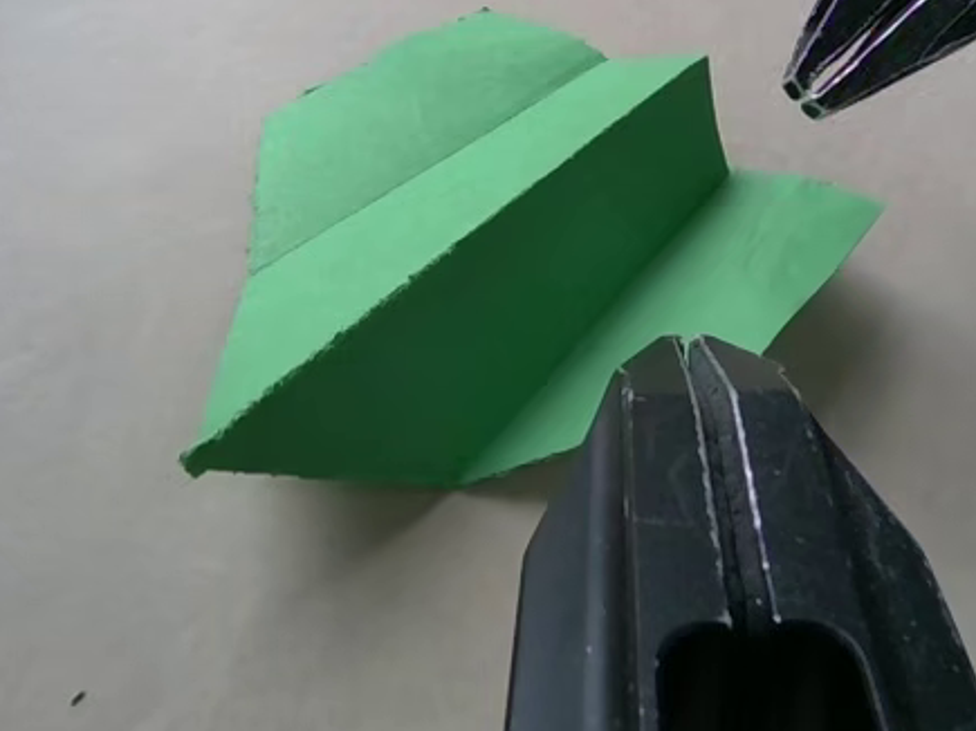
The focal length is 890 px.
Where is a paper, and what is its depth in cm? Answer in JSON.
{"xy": [501, 207], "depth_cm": 15.3}
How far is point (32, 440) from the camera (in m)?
0.150
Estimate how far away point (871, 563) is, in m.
0.063
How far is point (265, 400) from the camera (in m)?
0.123
